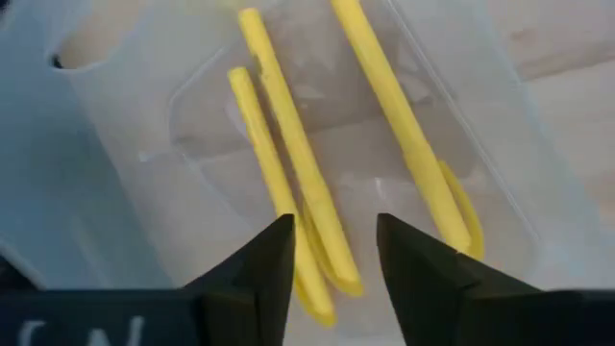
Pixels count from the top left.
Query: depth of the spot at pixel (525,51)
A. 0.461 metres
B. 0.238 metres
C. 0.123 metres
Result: C
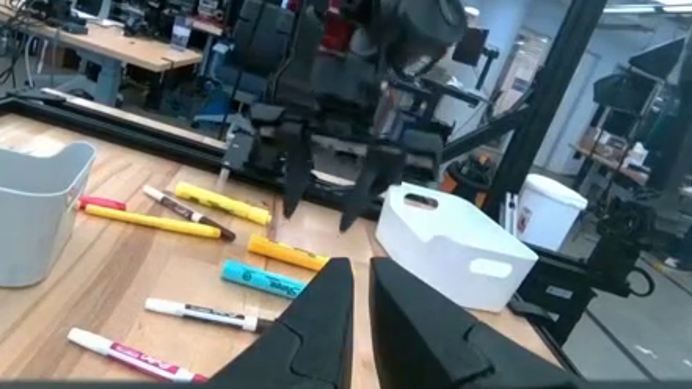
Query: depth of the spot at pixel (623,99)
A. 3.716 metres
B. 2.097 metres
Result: A
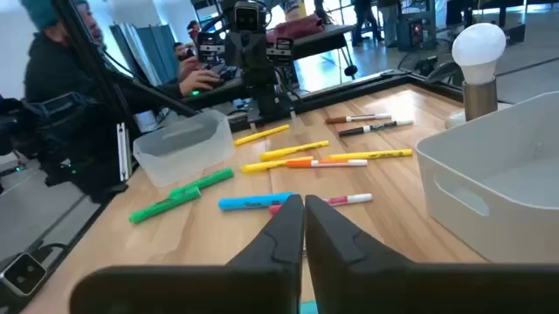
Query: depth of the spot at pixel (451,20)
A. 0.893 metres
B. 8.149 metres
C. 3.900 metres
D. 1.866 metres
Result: C
